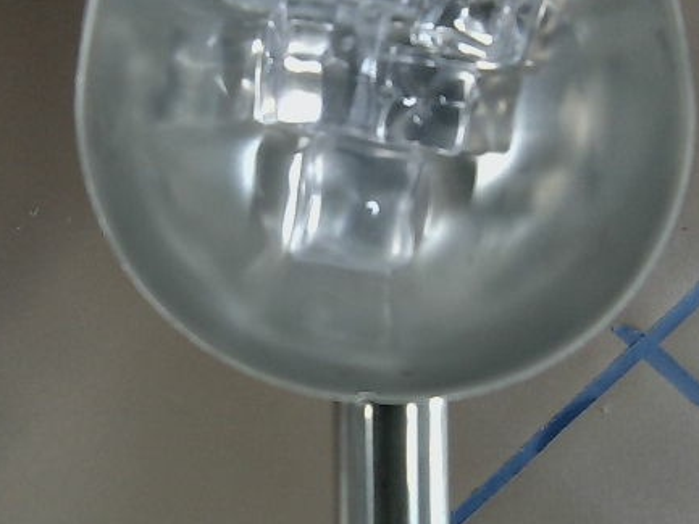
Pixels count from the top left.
Query: Which of these is closer to the viewer: point (446,394) or point (175,116)? Reply in plain English.
Result: Point (446,394), I think.
Query: Relative to the camera, is point (409,502) nearer than point (310,291)?
Result: Yes
Query: Who is nearer to the camera, point (672,405) or point (376,399)? Reply in plain English.
Result: That's point (376,399).
Query: Taking depth into account, what's the distance between point (409,502) and point (242,468)? Reply in plain English.
Result: Looks like 269 mm.
Query: depth from camera for point (242,468)
Reply in plain English.
Result: Estimated at 362 mm.
Query: Checking: how far is point (446,394) from point (672,405)? Reply in plain English.
Result: Roughly 319 mm in a straight line.
